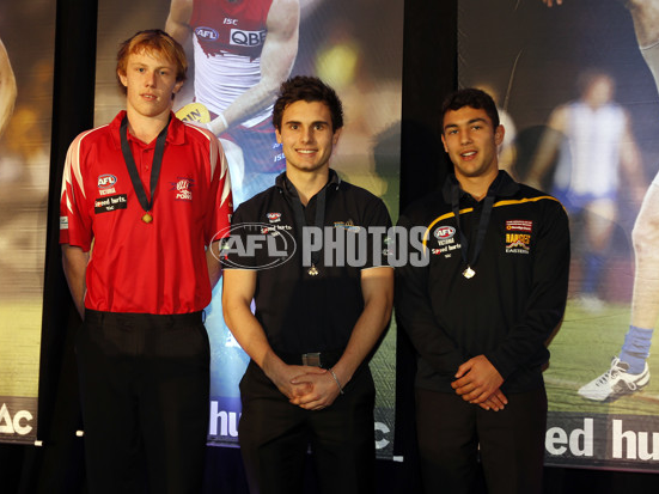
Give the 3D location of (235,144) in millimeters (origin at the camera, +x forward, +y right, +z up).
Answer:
(3240, -487, 530)

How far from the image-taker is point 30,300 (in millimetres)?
3318

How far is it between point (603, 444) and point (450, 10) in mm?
2202

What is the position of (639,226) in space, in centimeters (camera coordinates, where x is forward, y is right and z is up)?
(295, 144, 9)

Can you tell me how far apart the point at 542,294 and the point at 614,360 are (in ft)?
2.84

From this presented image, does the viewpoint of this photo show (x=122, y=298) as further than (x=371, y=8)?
No

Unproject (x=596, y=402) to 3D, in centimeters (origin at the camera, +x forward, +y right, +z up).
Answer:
(292, 123, -72)

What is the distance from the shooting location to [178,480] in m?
2.31

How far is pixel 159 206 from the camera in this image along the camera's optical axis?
2.44 metres

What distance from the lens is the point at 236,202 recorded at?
3199 millimetres

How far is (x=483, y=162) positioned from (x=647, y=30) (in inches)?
47.1

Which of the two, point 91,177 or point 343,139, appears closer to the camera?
point 91,177

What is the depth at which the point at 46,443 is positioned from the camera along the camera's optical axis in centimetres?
332

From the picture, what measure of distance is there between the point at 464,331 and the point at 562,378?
0.88 metres

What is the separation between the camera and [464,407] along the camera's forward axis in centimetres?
230

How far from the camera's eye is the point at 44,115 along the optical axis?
3.36 metres

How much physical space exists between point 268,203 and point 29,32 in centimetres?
198

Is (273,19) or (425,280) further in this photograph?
(273,19)

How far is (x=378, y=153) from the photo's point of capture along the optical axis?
3.08 metres

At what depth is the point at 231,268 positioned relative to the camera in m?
2.34

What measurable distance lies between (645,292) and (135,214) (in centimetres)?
229
